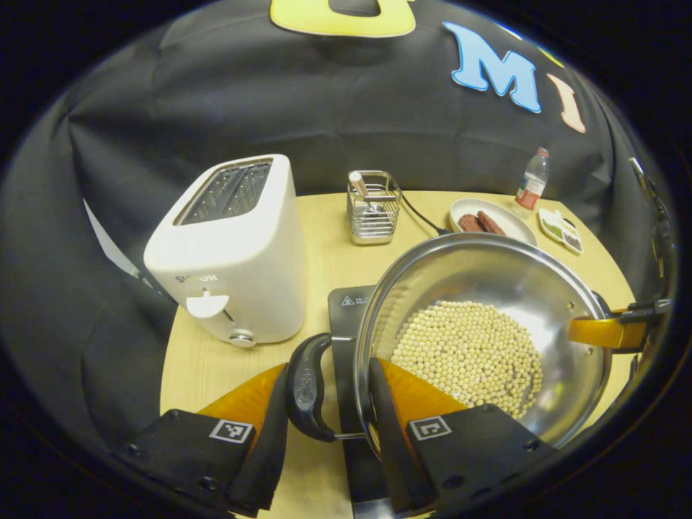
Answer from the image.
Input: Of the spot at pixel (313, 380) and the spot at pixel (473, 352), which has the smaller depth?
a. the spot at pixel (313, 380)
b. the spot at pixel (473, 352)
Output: a
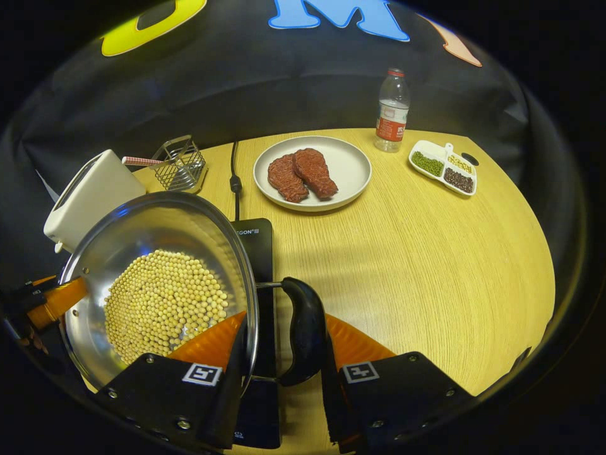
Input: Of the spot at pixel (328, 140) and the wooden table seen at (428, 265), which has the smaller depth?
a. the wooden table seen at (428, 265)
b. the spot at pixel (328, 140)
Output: a
